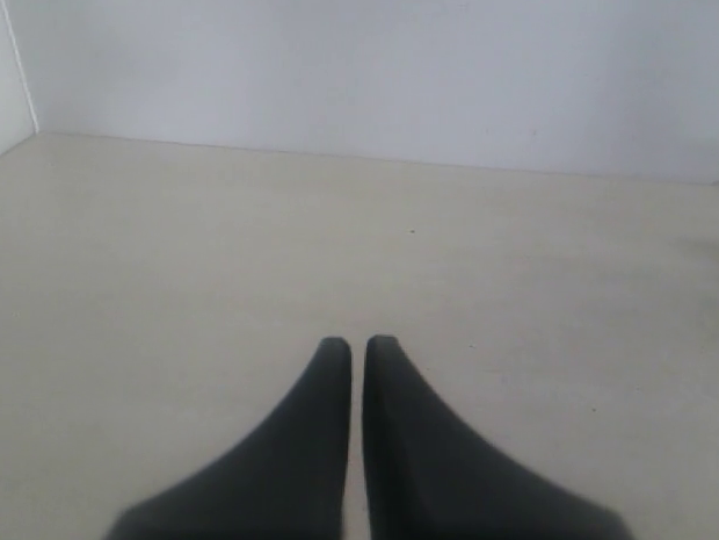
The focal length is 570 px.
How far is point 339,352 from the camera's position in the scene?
0.354ft

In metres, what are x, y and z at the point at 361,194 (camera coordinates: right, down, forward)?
(0.002, -0.084, 0.630)

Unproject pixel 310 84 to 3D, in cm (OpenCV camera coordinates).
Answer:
(-5.7, -21.5, 65.5)

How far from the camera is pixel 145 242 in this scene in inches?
20.59

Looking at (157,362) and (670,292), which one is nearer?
(157,362)

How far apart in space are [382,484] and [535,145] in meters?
0.645

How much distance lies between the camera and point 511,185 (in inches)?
26.47

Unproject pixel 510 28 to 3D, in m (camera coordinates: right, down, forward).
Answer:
(0.159, -0.253, 0.593)

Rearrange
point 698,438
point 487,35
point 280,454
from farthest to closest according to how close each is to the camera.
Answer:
1. point 487,35
2. point 698,438
3. point 280,454

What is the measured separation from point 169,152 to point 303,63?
0.201 m

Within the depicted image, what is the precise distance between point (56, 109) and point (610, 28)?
0.652 meters

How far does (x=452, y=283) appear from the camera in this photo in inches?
19.32

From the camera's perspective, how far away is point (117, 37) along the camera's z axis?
2.136 feet

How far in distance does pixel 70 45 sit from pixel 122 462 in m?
0.541

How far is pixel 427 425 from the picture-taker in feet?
0.267

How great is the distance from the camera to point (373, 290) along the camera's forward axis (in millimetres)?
477

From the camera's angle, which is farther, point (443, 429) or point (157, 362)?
point (157, 362)

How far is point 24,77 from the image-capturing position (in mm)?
693

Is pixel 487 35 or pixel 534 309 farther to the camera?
pixel 487 35

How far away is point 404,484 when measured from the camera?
65 mm

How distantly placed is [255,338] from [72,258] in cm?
19.5

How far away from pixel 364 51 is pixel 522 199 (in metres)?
0.241

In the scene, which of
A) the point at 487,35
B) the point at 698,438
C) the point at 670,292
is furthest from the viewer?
the point at 487,35
